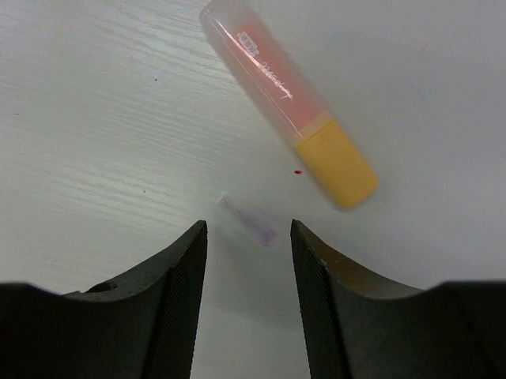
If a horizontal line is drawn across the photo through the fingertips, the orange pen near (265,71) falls above it.
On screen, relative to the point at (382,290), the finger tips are higher.
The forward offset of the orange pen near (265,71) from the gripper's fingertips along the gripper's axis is 0.052 m.
